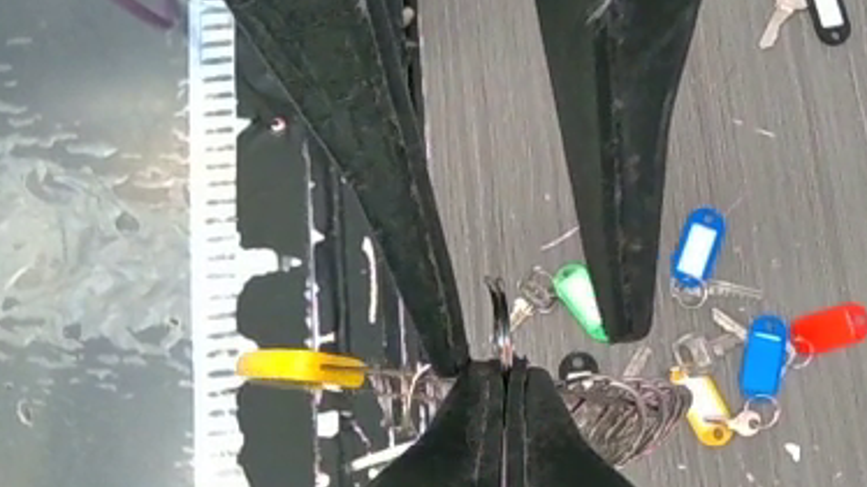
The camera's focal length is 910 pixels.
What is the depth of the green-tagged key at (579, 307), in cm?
51.0
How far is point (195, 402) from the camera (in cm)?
50.1
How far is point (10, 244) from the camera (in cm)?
51.8
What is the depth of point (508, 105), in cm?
53.9
